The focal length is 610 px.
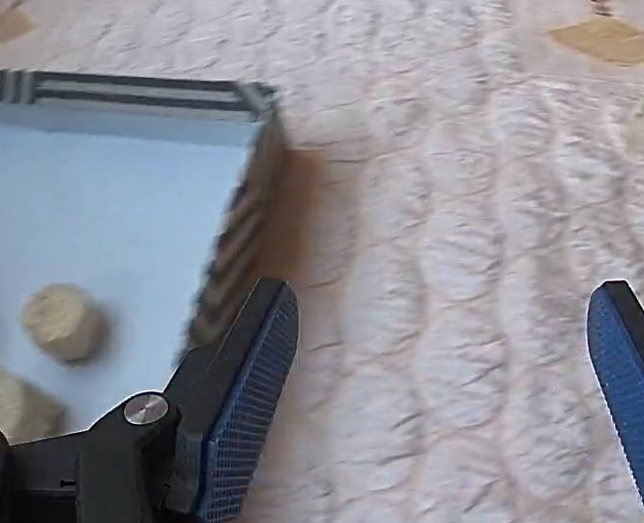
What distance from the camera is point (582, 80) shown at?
0.874ft

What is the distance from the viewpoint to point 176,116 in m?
0.26

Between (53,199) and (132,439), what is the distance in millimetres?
211

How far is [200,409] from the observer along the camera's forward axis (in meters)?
0.09

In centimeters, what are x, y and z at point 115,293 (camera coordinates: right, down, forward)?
(-8.1, 1.5, 23.0)

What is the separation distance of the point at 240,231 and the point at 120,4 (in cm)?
22.6

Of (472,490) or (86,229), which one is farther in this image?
(86,229)

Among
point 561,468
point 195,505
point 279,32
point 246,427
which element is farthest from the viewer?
point 279,32

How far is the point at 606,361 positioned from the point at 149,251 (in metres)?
0.18

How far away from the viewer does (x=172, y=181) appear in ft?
0.84

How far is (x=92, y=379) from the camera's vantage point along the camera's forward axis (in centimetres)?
21.1

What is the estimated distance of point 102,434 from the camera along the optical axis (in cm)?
8.1

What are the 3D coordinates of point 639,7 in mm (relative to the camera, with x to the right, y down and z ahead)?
(181, -144, 295)

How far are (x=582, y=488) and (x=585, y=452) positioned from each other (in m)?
0.01

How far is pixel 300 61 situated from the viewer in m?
0.29

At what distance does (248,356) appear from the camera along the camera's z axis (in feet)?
0.33

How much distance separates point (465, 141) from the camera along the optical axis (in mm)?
254

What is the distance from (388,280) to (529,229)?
5.8cm

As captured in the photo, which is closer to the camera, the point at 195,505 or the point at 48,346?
the point at 195,505

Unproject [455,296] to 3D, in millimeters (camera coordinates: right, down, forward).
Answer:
(47, 13, 214)

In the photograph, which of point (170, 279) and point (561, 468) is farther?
point (170, 279)

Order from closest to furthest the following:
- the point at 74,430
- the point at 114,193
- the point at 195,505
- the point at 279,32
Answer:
the point at 195,505 < the point at 74,430 < the point at 114,193 < the point at 279,32

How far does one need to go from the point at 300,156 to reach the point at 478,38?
11.8 cm
